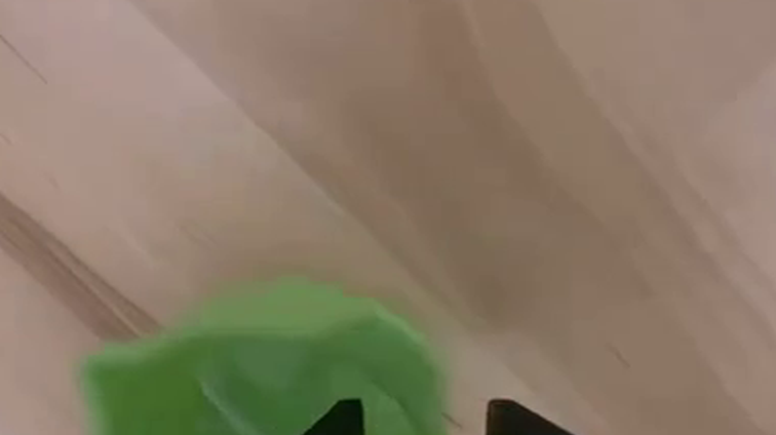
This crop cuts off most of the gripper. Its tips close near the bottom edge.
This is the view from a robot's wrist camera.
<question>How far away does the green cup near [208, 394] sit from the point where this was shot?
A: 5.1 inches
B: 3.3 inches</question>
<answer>A</answer>
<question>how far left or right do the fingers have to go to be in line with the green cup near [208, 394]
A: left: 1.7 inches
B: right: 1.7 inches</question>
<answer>A</answer>
